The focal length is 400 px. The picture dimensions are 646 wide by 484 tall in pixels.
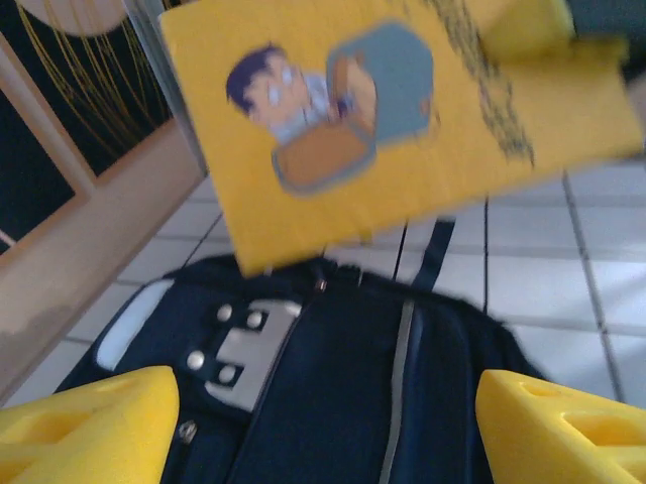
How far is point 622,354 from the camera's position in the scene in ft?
1.128

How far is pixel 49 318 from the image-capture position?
0.526 meters

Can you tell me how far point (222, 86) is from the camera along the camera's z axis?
20.9 cm

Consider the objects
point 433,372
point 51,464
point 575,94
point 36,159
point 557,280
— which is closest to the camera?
point 51,464

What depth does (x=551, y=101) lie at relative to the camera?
19.4 cm

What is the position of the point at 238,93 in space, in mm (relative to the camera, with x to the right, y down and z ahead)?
(-43, -79, 209)

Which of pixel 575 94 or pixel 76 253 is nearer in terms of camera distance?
pixel 575 94

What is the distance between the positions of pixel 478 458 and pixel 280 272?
0.270 meters

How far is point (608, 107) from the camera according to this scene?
19.0 centimetres

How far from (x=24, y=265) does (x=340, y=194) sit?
1.582 feet

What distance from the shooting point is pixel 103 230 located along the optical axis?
60.1 cm

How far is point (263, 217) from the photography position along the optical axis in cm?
21.2

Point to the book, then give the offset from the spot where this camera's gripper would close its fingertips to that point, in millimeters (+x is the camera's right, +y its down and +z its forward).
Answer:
[404, 111], offset (41, -102, 110)

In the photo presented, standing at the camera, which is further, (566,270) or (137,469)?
(566,270)

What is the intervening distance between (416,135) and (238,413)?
254 mm

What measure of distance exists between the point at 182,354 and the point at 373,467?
200 mm

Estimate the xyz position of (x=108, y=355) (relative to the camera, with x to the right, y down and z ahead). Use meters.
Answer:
(-0.201, 0.105, 0.375)

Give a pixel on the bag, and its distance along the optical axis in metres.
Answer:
(333, 373), 0.323 metres

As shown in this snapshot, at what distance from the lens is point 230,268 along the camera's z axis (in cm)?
46.2
